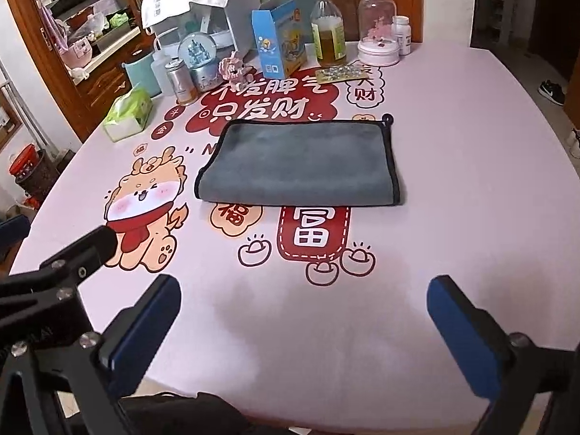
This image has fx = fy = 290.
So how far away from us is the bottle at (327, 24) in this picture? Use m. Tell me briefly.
The distance from the camera to the bottle at (327, 24) is 0.585m.
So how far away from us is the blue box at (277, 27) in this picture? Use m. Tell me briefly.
The distance from the camera to the blue box at (277, 27) is 0.563m.
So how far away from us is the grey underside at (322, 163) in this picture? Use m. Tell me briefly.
The distance from the camera to the grey underside at (322, 163) is 0.447m.
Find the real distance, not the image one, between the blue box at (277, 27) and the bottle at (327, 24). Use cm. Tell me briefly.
The blue box at (277, 27) and the bottle at (327, 24) are 11.5cm apart.
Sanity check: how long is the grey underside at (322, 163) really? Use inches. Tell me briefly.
Measured along its longest side, the grey underside at (322, 163) is about 11.0in.
